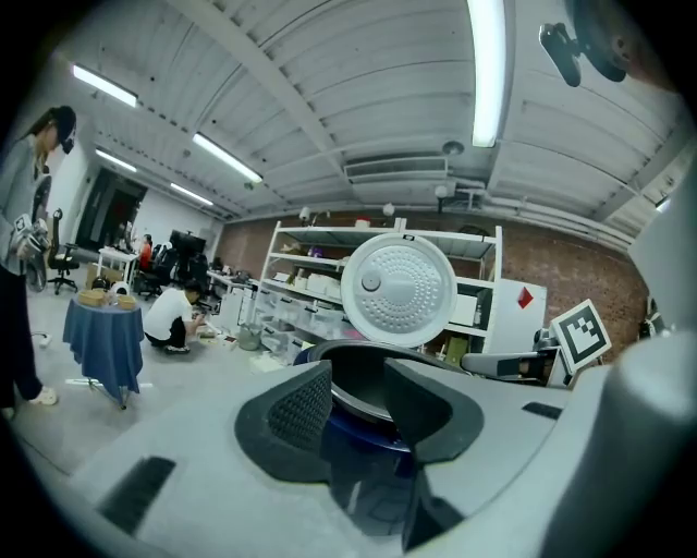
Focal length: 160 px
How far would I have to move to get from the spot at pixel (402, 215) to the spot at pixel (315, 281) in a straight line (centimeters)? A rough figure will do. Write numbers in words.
One hundred fifty-eight centimetres.
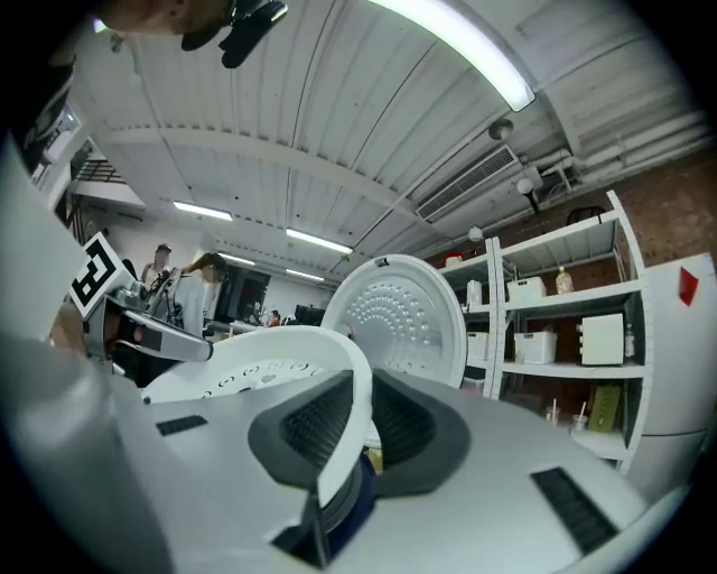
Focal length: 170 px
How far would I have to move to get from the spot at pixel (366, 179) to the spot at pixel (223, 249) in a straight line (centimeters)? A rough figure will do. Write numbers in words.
Four hundred fifty-eight centimetres.
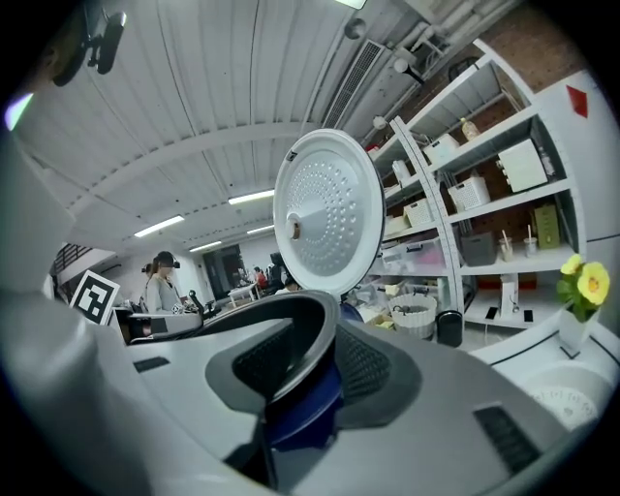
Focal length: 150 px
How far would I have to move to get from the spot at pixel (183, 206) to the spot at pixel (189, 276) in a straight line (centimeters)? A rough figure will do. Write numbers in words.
Two hundred eighty centimetres.
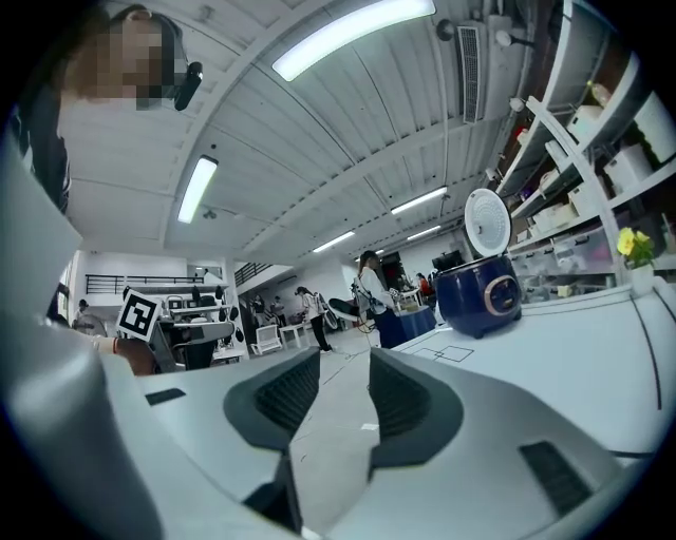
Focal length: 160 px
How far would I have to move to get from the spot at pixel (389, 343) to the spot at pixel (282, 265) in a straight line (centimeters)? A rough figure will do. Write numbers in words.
Three hundred seventy-six centimetres.
